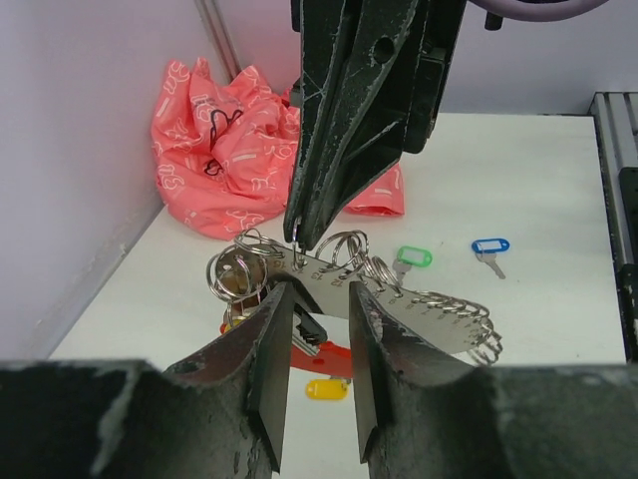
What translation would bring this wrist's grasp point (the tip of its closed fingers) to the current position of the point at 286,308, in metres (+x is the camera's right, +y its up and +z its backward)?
(-0.009, -0.001, 0.035)

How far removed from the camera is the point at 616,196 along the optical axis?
53.6 cm

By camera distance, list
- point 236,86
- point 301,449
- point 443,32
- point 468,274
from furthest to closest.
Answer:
point 236,86 → point 468,274 → point 301,449 → point 443,32

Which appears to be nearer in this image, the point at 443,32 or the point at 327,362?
the point at 443,32

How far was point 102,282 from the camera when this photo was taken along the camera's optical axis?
61.5 centimetres

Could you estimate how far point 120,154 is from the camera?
0.640 m

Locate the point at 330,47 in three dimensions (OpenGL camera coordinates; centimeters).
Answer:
(0.2, 7.3, -14.9)

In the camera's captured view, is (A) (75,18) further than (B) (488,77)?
No

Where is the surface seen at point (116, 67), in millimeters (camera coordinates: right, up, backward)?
(-331, 271, -609)

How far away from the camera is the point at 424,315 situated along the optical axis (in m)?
0.186

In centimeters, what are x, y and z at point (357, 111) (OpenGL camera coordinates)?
(1.2, 4.9, -14.8)

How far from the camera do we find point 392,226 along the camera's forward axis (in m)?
0.581

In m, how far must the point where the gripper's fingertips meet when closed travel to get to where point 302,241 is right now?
0.021

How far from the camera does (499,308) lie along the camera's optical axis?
468 mm

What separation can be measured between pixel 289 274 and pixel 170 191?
1.707 ft

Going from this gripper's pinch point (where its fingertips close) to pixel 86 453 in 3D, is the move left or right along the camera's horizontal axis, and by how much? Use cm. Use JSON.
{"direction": "left", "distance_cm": 1.6}

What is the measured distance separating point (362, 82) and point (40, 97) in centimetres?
54.9

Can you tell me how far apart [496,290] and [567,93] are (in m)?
0.462

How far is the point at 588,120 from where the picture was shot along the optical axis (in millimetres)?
658

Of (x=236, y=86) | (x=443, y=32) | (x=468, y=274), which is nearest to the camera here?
(x=443, y=32)

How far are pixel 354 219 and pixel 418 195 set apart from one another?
10.9cm

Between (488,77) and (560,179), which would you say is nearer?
(560,179)

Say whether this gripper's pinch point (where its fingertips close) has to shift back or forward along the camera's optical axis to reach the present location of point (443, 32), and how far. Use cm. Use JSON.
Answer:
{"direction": "forward", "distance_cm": 1.9}

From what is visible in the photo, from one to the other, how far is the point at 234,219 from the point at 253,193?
0.051m

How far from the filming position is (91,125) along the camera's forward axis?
584 millimetres

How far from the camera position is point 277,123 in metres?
0.691
